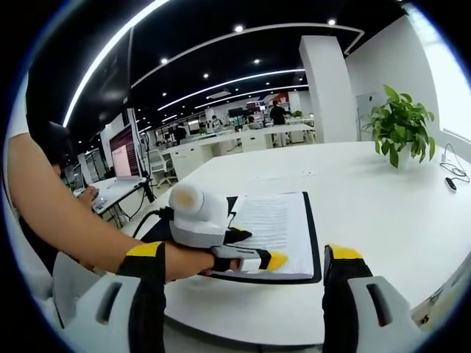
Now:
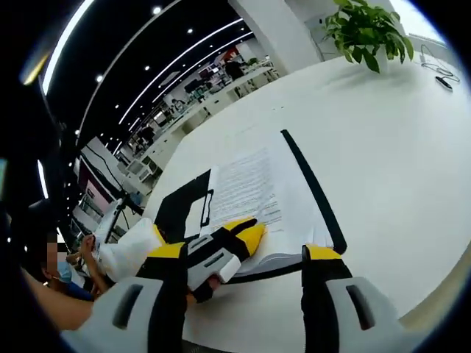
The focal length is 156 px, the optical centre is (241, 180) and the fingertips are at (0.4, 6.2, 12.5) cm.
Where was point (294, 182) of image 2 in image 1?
[300, 231]
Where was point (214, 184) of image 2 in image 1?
[238, 209]
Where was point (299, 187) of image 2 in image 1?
[303, 235]
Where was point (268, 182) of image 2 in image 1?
[282, 223]
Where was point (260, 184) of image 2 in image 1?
[275, 223]
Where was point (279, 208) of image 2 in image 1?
[286, 242]
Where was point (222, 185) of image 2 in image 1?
[244, 212]
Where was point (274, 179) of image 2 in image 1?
[287, 224]
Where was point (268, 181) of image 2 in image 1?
[282, 223]
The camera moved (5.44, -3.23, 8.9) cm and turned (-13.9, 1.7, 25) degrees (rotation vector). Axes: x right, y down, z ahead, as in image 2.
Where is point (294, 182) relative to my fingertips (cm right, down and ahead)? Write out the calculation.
In image 1: (300, 231)
Lens distortion: too large to triangulate
Depth ≈ 23.5 cm
Right of the camera ≈ 8.2 cm
Down from the camera ≈ 0.4 cm
Offset = (right, down, depth) − fingertips = (8.2, 0.4, 23.5) − (0.4, 6.2, 12.5) = (7.8, -5.8, 11.0) cm
Between the fingers? no
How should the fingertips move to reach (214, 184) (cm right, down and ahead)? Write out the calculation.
In image 1: (238, 209)
Lens distortion: small
Without the rotation = (238, 209) rotated by (13.9, -1.7, -25) degrees = (238, 172)
Shift in x = 238 − 214 = 24 px
Pixels from centre = 238 − 241 = -3 px
Depth = (focal length × move right − pixels from centre × move ahead) ÷ shift = (156 × 5.44 − (-3) × 8.9) ÷ 24 = (848.64 − (-26.7)) ÷ 24 = 875.34 ÷ 24 = 36.5 cm
Right of the camera ≈ -6.5 cm
Down from the camera ≈ 1.0 cm
Offset = (right, down, depth) − fingertips = (-6.5, 1.0, 36.5) − (0.4, 6.2, 12.5) = (-6.9, -5.2, 24.0) cm
Between the fingers? no
